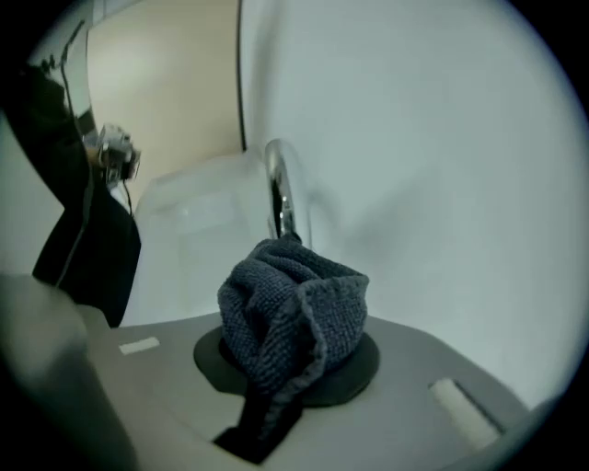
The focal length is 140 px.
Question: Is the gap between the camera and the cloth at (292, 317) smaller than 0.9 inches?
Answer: No.

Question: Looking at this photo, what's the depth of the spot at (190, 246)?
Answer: 17.0 inches.

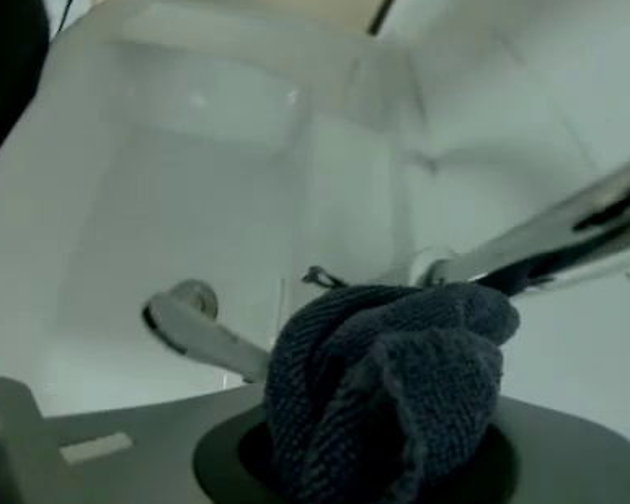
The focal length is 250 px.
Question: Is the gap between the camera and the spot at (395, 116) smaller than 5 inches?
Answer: No.

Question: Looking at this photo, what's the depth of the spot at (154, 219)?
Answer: 12.1 inches.

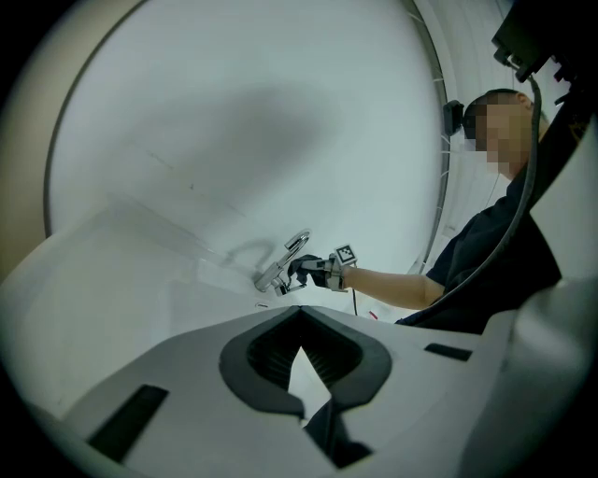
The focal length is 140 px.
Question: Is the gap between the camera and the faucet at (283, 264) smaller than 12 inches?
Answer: No.

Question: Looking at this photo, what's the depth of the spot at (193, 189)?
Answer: 11.3 inches.

